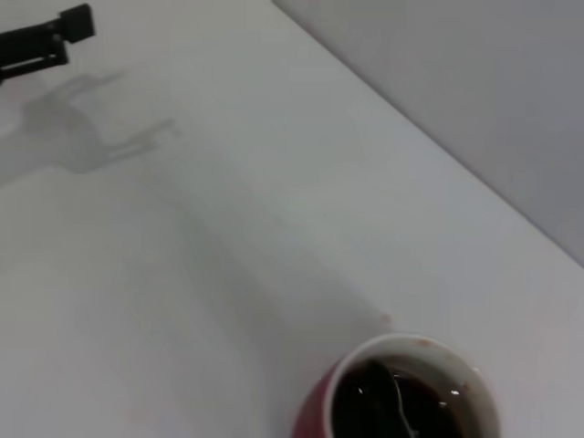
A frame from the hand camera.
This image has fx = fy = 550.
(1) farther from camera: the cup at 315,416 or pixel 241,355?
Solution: Pixel 241,355
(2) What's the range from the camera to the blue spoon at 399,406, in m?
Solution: 0.289 meters
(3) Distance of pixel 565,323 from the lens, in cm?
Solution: 37.4 centimeters
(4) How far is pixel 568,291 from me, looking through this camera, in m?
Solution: 0.390 meters
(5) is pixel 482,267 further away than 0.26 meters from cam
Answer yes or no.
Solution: Yes
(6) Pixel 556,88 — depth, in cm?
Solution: 34.7 centimeters
